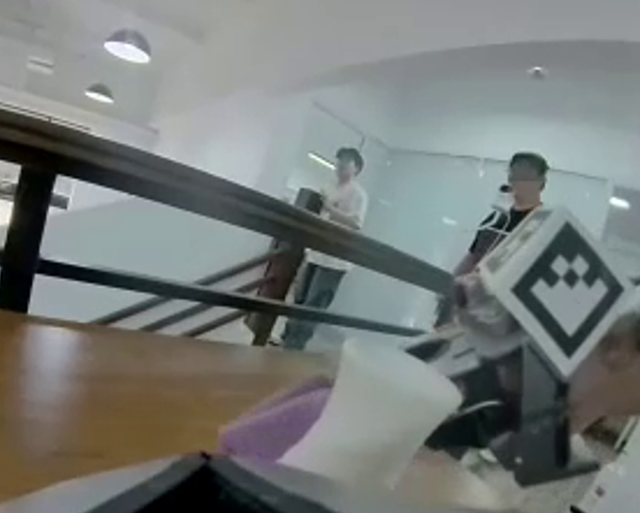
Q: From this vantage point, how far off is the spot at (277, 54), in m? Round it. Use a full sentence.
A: The camera is separated from the spot at (277, 54) by 3.1 metres.
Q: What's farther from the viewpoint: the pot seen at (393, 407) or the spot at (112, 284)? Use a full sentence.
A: Between the pot seen at (393, 407) and the spot at (112, 284), the more distant from the lens is the spot at (112, 284).
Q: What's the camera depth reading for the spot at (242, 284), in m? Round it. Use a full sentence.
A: In camera coordinates, the spot at (242, 284) has a depth of 2.4 metres.
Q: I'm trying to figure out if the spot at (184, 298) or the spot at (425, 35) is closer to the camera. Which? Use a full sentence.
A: Looking at the spot at (184, 298) and the spot at (425, 35), the camera sits closer to the spot at (184, 298).
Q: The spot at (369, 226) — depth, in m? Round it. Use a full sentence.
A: Seen from the camera, the spot at (369, 226) lies at a depth of 4.4 metres.
